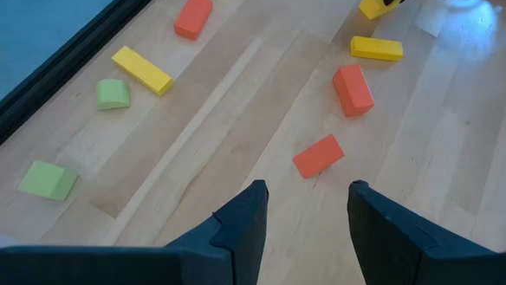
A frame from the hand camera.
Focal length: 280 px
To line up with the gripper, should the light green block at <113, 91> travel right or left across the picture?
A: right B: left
A
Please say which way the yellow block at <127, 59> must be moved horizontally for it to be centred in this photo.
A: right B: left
A
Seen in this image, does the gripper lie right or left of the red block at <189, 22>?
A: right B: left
A
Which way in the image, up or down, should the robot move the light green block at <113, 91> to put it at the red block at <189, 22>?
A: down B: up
B
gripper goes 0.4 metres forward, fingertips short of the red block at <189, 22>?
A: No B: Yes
A
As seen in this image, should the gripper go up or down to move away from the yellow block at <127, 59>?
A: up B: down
B
